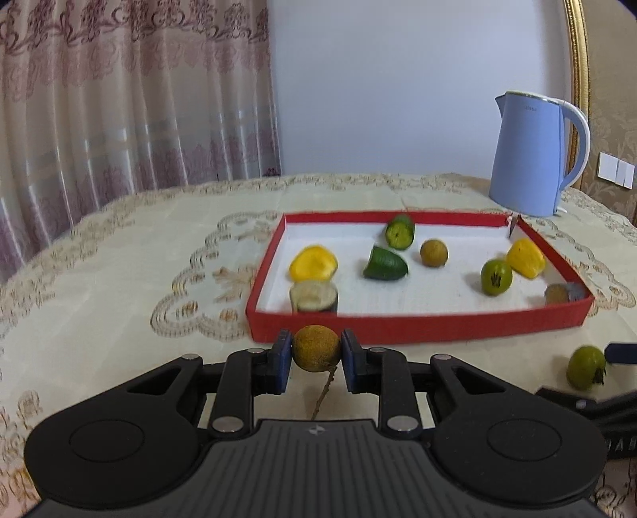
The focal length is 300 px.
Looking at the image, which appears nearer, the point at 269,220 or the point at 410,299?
the point at 410,299

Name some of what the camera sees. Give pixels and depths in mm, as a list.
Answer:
- brown longan [316,348]: 130 mm

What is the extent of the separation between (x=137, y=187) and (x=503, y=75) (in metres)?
1.407

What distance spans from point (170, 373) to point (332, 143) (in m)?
1.297

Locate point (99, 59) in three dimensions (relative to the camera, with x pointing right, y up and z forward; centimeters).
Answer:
(-63.4, 60.1, 53.4)

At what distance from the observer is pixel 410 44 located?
91.9 cm

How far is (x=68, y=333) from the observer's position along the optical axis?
0.225 metres

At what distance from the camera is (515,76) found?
78.4cm

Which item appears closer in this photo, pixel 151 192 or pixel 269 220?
pixel 269 220

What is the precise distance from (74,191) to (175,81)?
48.5cm

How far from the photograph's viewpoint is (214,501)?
0.121ft

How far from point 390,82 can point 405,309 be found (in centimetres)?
113.0

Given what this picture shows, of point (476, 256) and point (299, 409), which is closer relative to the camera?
point (299, 409)

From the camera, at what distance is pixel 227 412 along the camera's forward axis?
0.212 ft

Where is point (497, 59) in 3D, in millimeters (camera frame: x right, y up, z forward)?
(725, 822, 813)

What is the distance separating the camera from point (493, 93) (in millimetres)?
910

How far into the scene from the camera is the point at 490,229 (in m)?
0.352

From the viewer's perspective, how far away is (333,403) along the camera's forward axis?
0.175 meters
